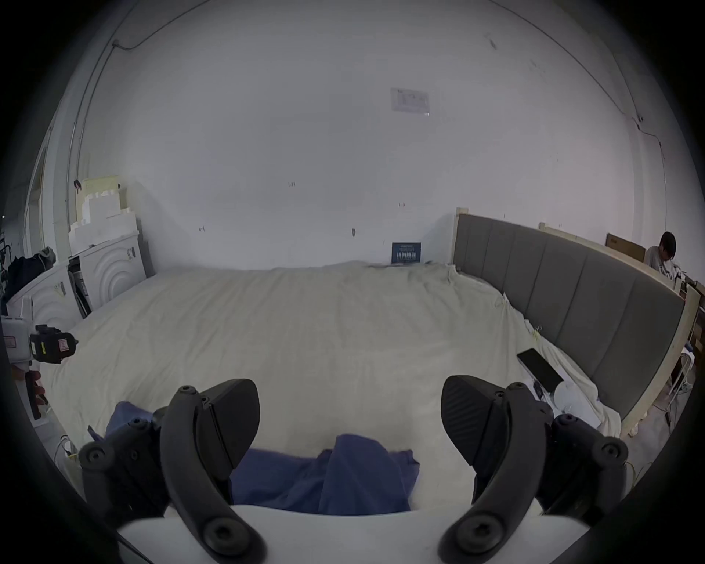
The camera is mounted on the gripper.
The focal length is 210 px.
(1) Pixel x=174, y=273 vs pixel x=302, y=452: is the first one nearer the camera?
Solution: no
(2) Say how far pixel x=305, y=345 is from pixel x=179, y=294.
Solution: roughly 76.0 centimeters
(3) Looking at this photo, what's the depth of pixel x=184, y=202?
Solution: roughly 102.4 centimeters
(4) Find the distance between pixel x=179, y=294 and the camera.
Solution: roughly 77.4 centimeters
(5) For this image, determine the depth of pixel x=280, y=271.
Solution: roughly 106.0 centimeters
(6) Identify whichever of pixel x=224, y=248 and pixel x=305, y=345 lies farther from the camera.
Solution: pixel x=224, y=248
